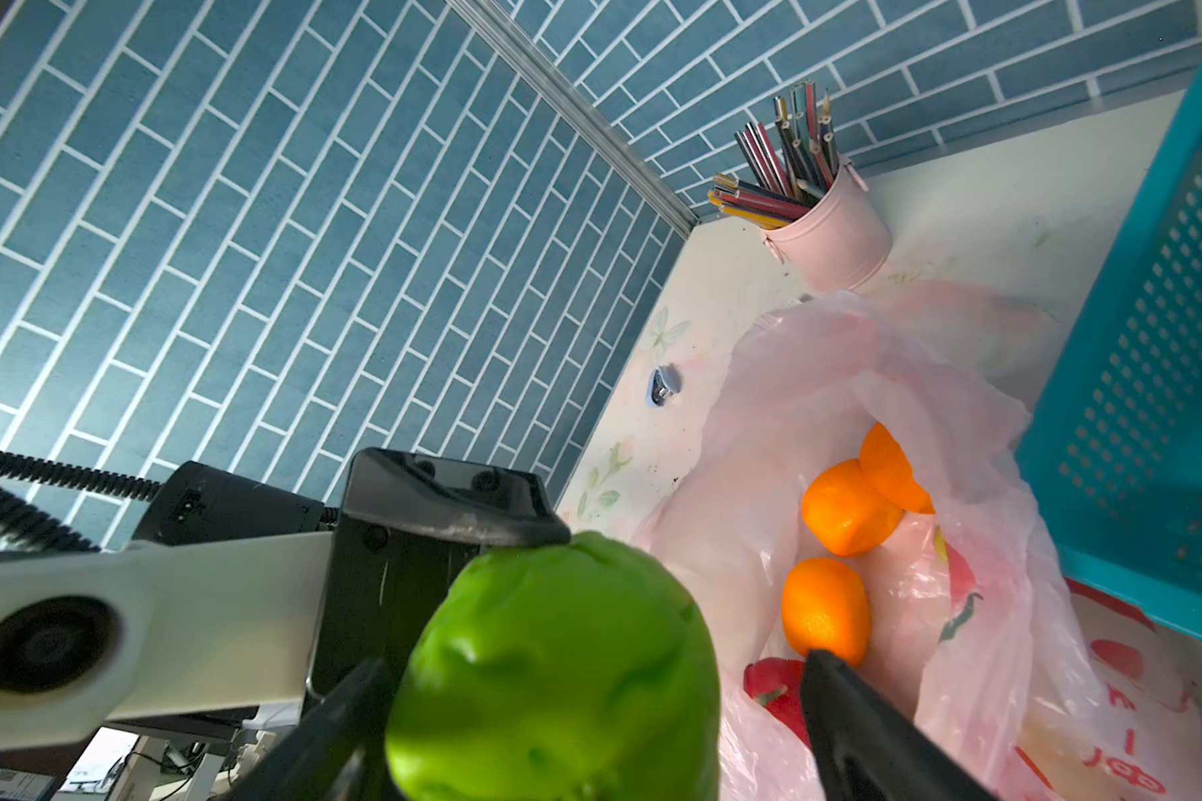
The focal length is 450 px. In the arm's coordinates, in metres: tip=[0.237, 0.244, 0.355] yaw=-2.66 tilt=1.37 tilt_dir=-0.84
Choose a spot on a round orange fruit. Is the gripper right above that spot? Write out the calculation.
Round orange fruit: pixel (889, 471)
Where the gripper would land: (585, 678)
Gap right in the picture ≈ 0.030 m
Gap up in the picture ≈ 0.175 m
Picture right, in the arm's axes = (cos(yaw), sin(yaw)) = (cos(-2.66), sin(-2.66)) = (-0.886, -0.463)
Picture up, in the arm's axes = (-sin(yaw), cos(yaw)) = (0.463, -0.886)
Move = gap right × picture right + gap up × picture up = 0.030 × (-0.886, -0.463) + 0.175 × (0.463, -0.886) = (0.054, -0.169) m
Target = tip + move = (0.237, 0.244) + (0.054, -0.169) = (0.291, 0.075) m
Length of the move = √(0.054² + (-0.169)²) = 0.177 m
Lined up (within 0.02 m)? 0.177 ≥ 0.02, so no
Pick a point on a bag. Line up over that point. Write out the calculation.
Bag: pixel (982, 660)
Where the gripper would land: (585, 678)
Gap right in the picture ≈ 0.032 m
Gap up in the picture ≈ 0.042 m
Picture right, in the arm's axes = (cos(yaw), sin(yaw)) = (cos(-2.66), sin(-2.66)) = (-0.886, -0.463)
Picture up, in the arm's axes = (-sin(yaw), cos(yaw)) = (0.463, -0.886)
Move = gap right × picture right + gap up × picture up = 0.032 × (-0.886, -0.463) + 0.042 × (0.463, -0.886) = (-0.009, -0.052) m
Target = tip + move = (0.237, 0.244) + (-0.009, -0.052) = (0.228, 0.192) m
Length of the move = √((-0.009)² + (-0.052)²) = 0.053 m
Lined up already (within 0.02 m)? 0.053 ≥ 0.02, so no
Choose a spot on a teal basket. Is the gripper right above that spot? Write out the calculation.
Teal basket: pixel (1120, 446)
Where the gripper would land: (585, 678)
Gap right in the picture ≈ 0.135 m
Gap up in the picture ≈ 0.140 m
Picture right, in the arm's axes = (cos(yaw), sin(yaw)) = (cos(-2.66), sin(-2.66)) = (-0.886, -0.463)
Picture up, in the arm's axes = (-sin(yaw), cos(yaw)) = (0.463, -0.886)
Move = gap right × picture right + gap up × picture up = 0.135 × (-0.886, -0.463) + 0.140 × (0.463, -0.886) = (-0.055, -0.187) m
Target = tip + move = (0.237, 0.244) + (-0.055, -0.187) = (0.182, 0.057) m
Length of the move = √((-0.055)² + (-0.187)²) = 0.195 m
Lined up (within 0.02 m)? 0.195 ≥ 0.02, so no
